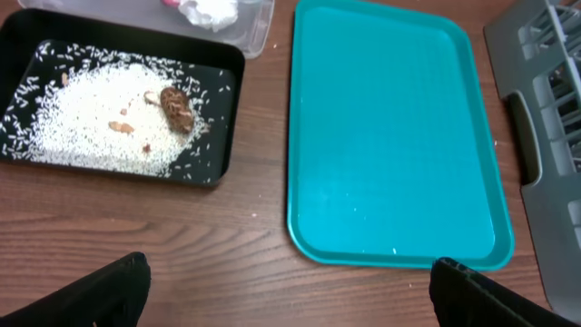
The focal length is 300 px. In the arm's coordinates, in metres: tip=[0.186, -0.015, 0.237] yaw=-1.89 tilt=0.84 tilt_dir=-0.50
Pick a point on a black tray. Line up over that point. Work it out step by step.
Black tray: at (34, 27)
Where the gripper would land: (245, 274)
Error right in the picture ≈ -0.269 m
Error up in the picture ≈ 0.272 m
Picture right, in the arm's axes = (cos(yaw), sin(yaw)) = (cos(-1.89), sin(-1.89)) = (-0.314, -0.949)
Picture up, in the arm's axes = (-sin(yaw), cos(yaw)) = (0.949, -0.314)
Move = error right × picture right + error up × picture up = -0.269 × (-0.314, -0.949) + 0.272 × (0.949, -0.314) = (0.343, 0.170) m
Goal = tip + move = (0.186, -0.015) + (0.343, 0.170) = (0.529, 0.155) m
Distance to move = √(0.343² + 0.170²) = 0.383 m
Lined up already (within 0.02 m)? 0.383 ≥ 0.02, so no
